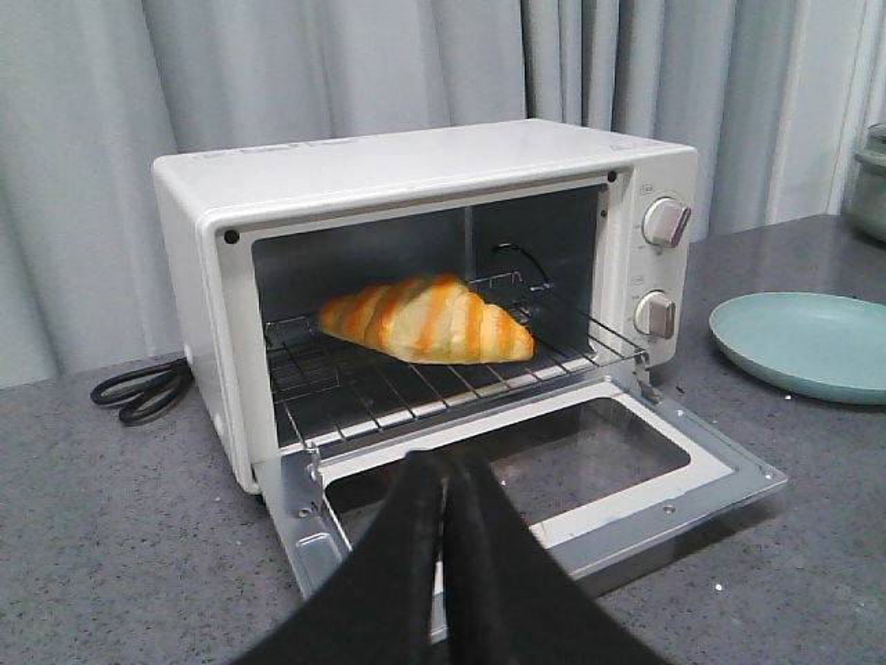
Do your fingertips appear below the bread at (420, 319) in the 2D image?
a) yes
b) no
a
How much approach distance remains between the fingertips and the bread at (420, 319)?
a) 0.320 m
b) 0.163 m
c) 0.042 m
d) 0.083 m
a
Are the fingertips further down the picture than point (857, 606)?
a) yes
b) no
b
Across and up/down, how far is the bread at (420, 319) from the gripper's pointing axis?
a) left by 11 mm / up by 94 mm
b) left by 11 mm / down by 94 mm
b
